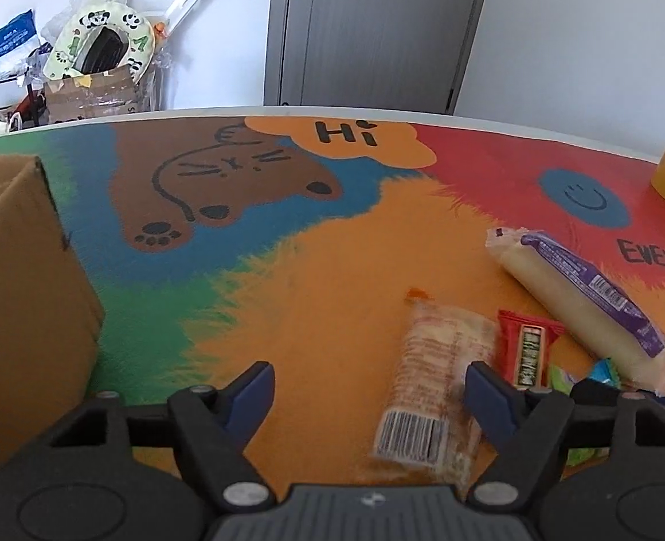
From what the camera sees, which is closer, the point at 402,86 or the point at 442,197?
the point at 442,197

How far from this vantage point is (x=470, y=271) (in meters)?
0.24

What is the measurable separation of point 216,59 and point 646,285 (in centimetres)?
173.4

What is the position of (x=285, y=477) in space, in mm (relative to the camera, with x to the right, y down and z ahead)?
(-19, 79, 151)

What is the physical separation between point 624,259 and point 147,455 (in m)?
0.33

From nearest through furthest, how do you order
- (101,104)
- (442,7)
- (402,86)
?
(101,104) < (442,7) < (402,86)

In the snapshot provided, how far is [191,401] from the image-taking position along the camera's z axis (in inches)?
3.71

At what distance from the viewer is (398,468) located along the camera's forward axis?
13.6cm

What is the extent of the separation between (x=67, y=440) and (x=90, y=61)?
5.287ft

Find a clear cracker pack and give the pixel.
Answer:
(434, 383)

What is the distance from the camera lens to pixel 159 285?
214 mm

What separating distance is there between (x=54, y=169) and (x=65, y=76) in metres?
1.31

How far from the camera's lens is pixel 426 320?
184mm

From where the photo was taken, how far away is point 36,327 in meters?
0.11

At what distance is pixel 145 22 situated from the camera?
1.15 metres

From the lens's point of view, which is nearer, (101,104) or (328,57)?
(101,104)

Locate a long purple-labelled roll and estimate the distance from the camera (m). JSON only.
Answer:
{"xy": [582, 300], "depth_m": 0.194}

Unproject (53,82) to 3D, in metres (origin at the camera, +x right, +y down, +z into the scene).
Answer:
(-1.027, -0.666, 1.189)

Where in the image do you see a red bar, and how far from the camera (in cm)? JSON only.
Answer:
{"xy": [527, 348], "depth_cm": 17.9}

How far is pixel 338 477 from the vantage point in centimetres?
15.3
